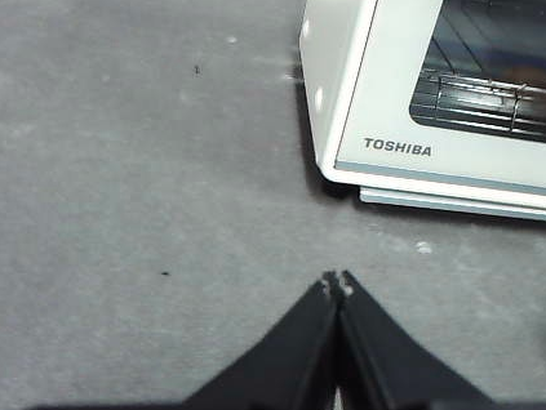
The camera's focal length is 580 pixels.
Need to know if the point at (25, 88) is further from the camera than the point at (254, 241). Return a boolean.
True

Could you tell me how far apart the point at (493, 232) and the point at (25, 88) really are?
Roughly 0.327 metres.

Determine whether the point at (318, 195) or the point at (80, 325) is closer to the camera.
The point at (80, 325).

